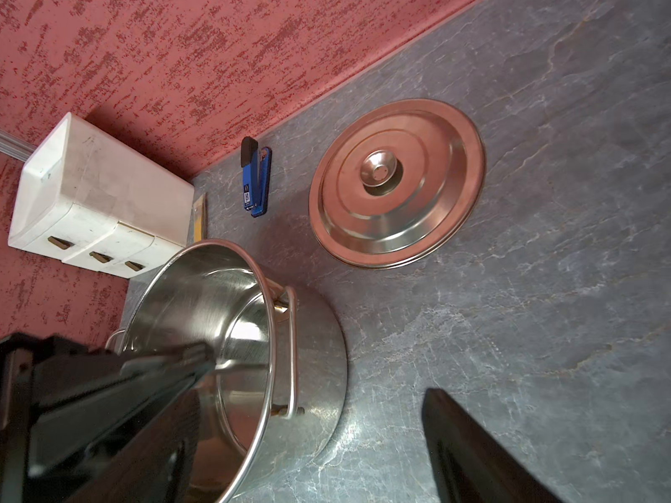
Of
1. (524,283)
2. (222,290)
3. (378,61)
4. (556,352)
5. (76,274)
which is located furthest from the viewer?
(76,274)

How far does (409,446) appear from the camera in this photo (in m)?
0.321

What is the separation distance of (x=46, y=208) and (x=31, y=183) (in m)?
0.221

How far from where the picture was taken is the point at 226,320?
1.544 feet

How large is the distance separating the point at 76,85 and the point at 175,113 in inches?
7.18

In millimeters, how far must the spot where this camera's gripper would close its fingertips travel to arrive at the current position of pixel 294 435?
212

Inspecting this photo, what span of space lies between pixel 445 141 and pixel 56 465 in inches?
17.84

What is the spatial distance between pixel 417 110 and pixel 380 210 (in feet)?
0.538

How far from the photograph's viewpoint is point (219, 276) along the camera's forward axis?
0.405 meters

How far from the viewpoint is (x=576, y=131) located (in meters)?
0.342

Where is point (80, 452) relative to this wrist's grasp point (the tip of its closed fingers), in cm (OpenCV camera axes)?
(-10.6, 3.6, 2.2)

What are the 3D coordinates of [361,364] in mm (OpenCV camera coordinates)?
(31, 135, 372)

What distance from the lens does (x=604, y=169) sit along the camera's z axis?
319 millimetres

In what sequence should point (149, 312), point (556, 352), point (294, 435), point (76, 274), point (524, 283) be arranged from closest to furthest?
point (294, 435) < point (556, 352) < point (524, 283) < point (149, 312) < point (76, 274)

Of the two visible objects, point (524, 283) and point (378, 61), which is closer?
point (524, 283)

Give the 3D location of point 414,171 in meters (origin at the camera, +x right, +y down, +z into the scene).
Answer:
(0.106, -0.103, 0.401)

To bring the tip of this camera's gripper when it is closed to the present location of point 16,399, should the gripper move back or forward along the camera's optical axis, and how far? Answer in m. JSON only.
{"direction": "forward", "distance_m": 0.025}

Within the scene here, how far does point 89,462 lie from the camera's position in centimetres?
12.8

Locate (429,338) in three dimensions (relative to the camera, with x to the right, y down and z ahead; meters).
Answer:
(0.108, 0.094, 0.345)

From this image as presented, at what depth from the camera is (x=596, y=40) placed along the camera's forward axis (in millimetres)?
362

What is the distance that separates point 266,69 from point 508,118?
428 mm

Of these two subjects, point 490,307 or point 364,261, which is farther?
point 364,261

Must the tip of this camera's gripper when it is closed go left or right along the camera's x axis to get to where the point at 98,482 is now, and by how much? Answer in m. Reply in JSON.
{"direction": "left", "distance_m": 0.041}

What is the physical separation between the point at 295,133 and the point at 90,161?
1.325ft

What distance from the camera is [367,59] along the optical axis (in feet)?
1.773

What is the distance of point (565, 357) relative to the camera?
0.288m
